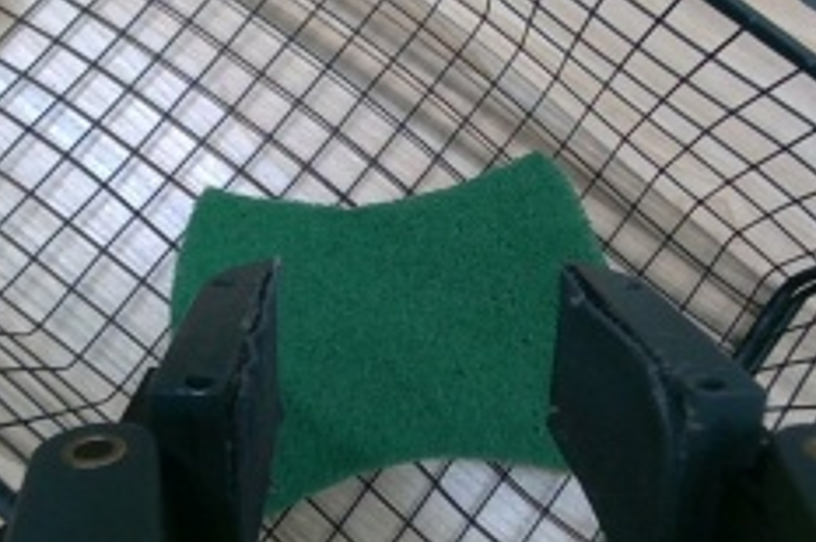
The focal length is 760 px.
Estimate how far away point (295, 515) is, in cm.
18.6
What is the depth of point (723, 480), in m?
0.068
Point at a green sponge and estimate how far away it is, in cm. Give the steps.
Pixel: (418, 288)
Endpoints: (378, 206), (407, 460)
Size in the image = sqrt((407 - 378)**2 + (460 - 206)**2) = 256 px
Real size ~ 6.5 cm
Depth = focal length * real size / size in the image = 760 * 6.5 / 256 = 19.3 cm
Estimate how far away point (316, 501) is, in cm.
18.7
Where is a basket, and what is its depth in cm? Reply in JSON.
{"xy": [320, 26], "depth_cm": 21.4}
